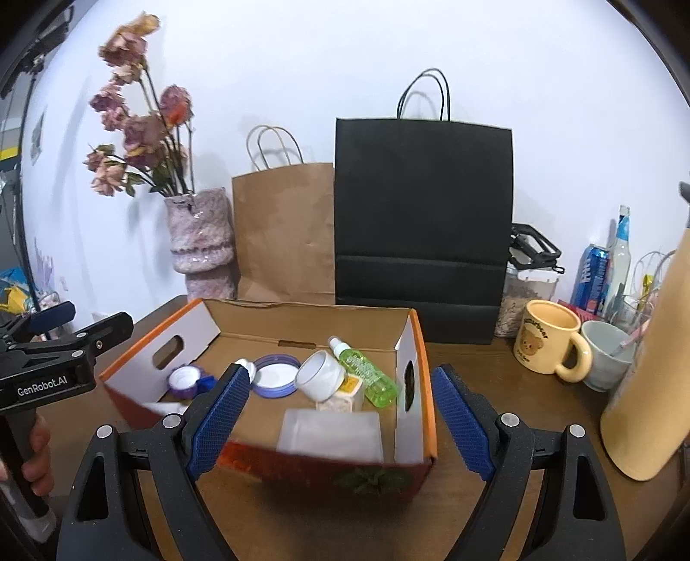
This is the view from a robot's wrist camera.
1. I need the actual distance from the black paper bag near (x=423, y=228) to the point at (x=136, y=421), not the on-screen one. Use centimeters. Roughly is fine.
42 centimeters
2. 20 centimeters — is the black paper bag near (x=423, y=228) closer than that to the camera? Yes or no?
No
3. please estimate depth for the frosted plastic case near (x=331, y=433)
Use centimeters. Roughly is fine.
19 centimeters
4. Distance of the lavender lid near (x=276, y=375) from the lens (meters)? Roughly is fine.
0.31 meters
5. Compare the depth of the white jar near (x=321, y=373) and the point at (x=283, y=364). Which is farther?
The point at (x=283, y=364)
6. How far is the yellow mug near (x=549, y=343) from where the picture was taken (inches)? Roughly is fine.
11 inches
